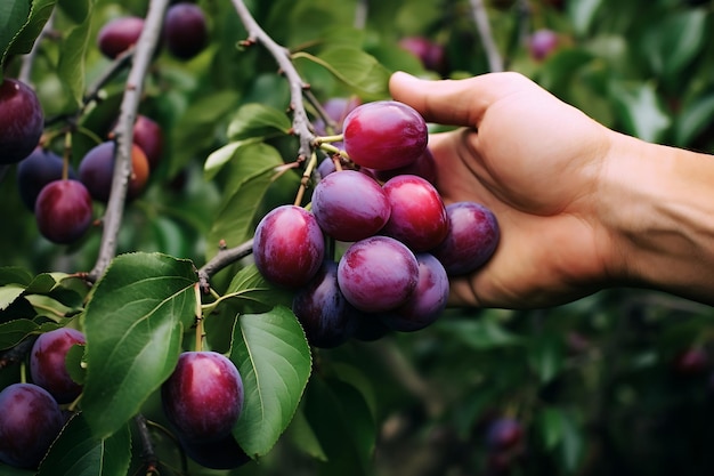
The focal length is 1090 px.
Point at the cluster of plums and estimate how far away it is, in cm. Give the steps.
Position in the image: (374, 235)
Endpoints: (308, 340), (427, 130)
Size in the image = sqrt((427 - 308)^2 + (340 - 130)^2) = 241 px
Real size ≈ 11.4 cm
Distance = focal length * real size / size in the image = 1090 * 11.4 / 241 = 51.6 cm
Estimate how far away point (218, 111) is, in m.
0.719
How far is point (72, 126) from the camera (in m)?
0.630
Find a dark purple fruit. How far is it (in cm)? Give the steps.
Position in the image: (324, 309)
Endpoints: (323, 263), (331, 347)
Size in the image = sqrt((331 - 323)^2 + (347 - 263)^2) = 84 px
Real size ≈ 4.0 cm
Distance = focal length * real size / size in the image = 1090 * 4.0 / 84 = 51.9 cm
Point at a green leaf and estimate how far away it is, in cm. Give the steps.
Position in the image: (135, 333)
Endpoints: (98, 436), (162, 256)
Size in the image = sqrt((162 - 98)^2 + (436 - 256)^2) = 191 px
Real size ≈ 8.1 cm
Distance = focal length * real size / size in the image = 1090 * 8.1 / 191 = 46.2 cm
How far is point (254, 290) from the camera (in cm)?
51.5
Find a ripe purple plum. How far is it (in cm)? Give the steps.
Position in the image: (203, 396)
Endpoints: (200, 442), (205, 351)
Size in the image = sqrt((205 - 200)^2 + (442 - 351)^2) = 91 px
Real size ≈ 3.9 cm
Distance = focal length * real size / size in the image = 1090 * 3.9 / 91 = 46.7 cm
